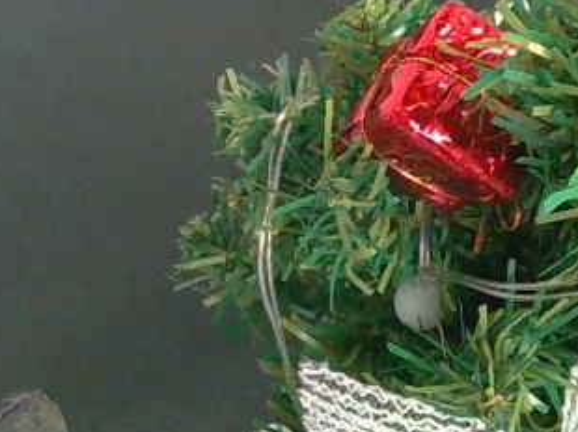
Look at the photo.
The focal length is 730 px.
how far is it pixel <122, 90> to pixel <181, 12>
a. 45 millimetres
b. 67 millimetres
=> b. 67 millimetres
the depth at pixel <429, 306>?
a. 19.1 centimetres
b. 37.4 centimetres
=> a. 19.1 centimetres
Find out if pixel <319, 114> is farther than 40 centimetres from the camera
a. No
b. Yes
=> a. No
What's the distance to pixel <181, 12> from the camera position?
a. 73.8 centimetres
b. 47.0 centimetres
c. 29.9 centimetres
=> b. 47.0 centimetres
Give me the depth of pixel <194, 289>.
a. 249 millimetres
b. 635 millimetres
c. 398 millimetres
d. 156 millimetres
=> c. 398 millimetres
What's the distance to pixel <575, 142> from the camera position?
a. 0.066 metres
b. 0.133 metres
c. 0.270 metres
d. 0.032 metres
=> b. 0.133 metres
